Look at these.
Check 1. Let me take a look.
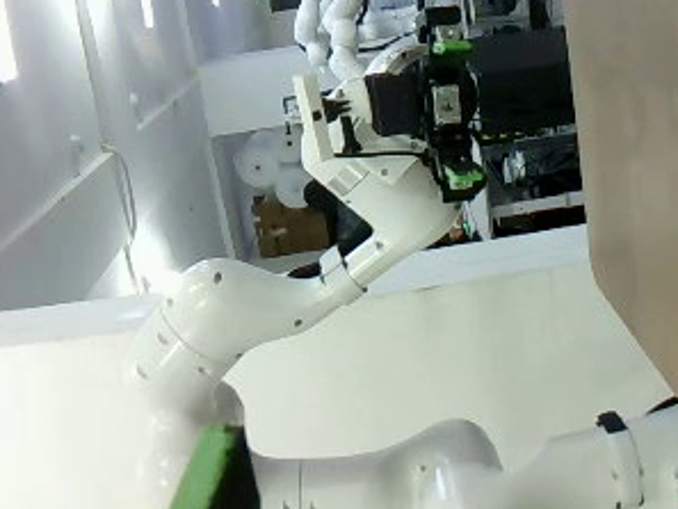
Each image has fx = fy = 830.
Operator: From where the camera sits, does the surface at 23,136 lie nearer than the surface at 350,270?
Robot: No
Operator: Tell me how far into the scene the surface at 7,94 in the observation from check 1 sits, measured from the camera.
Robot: 3.09m
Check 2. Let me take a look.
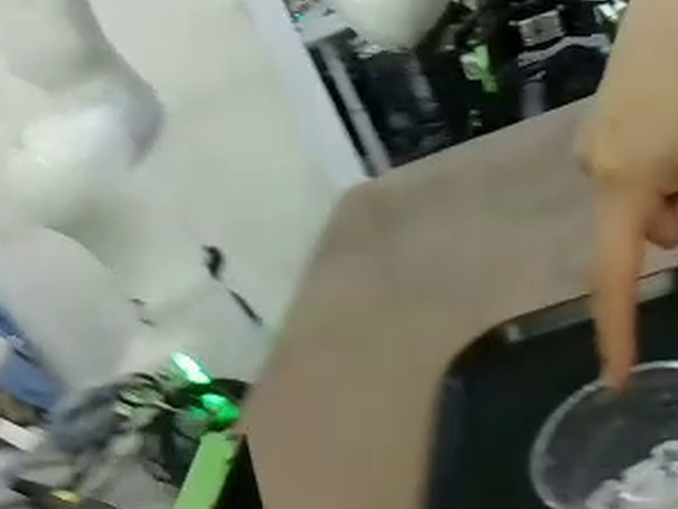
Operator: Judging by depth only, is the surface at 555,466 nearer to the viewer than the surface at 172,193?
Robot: Yes
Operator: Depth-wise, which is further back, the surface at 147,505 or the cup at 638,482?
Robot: The surface at 147,505
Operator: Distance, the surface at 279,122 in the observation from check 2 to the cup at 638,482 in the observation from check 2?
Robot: 1.64m
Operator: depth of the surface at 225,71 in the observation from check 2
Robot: 1.87m
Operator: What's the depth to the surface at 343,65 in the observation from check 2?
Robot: 3.03m
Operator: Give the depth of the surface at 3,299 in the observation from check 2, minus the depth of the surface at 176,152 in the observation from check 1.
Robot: -2.96m
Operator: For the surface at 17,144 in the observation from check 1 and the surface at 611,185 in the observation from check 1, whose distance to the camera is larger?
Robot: The surface at 17,144 in the observation from check 1
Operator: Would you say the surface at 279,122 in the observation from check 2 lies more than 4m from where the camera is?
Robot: No
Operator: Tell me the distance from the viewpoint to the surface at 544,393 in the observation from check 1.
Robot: 2.02m
